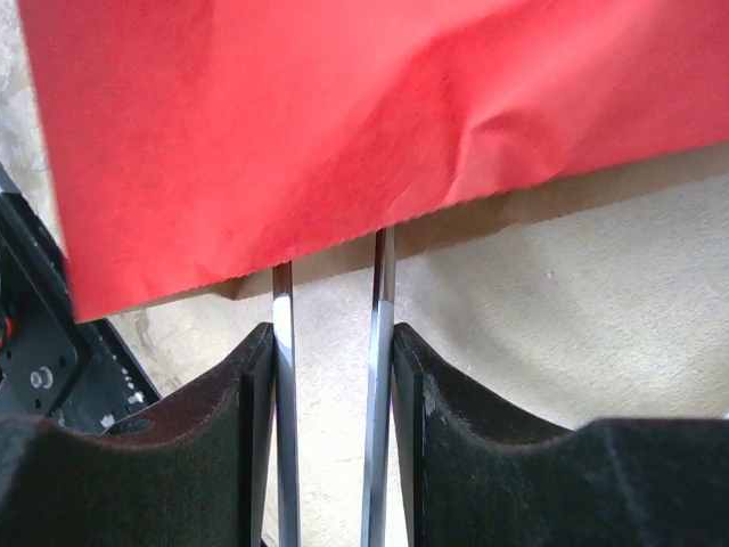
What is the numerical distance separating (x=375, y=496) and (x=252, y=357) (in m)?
0.051

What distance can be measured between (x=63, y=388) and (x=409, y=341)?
24.8cm

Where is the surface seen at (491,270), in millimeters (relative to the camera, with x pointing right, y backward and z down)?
(45, -178, -1)

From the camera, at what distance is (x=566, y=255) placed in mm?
167

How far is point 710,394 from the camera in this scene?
15.2 cm

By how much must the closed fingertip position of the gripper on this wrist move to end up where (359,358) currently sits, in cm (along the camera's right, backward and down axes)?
(0.7, -5.5, 1.7)

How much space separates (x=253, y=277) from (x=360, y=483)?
102 mm

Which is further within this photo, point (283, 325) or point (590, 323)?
point (590, 323)

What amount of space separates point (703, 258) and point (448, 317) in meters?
0.081

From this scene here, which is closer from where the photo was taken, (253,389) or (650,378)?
(253,389)

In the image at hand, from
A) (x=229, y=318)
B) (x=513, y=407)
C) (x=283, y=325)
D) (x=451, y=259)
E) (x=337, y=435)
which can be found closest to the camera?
(x=513, y=407)

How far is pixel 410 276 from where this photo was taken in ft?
0.629

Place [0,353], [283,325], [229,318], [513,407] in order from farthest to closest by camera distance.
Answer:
[0,353], [229,318], [283,325], [513,407]

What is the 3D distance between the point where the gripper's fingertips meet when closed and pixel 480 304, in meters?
0.060

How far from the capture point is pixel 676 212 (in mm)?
153

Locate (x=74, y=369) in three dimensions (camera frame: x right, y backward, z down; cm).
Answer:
(-16.6, -27.1, 5.5)

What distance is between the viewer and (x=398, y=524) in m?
0.201

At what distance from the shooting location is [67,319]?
280 mm

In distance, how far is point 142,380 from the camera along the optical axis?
0.270 metres

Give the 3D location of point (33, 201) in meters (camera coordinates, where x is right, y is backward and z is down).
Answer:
(-0.208, -0.297, -0.046)

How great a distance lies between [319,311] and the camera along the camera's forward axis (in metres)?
0.211

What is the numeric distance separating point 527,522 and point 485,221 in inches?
5.49

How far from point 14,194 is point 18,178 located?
15 mm

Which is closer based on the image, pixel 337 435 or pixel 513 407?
pixel 513 407

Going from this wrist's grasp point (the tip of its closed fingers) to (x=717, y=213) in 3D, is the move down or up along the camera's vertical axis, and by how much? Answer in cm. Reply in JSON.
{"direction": "up", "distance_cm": 3.5}

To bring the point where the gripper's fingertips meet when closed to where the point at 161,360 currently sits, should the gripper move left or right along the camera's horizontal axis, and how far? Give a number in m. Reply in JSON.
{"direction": "left", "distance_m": 0.100}

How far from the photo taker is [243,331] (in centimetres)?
23.0
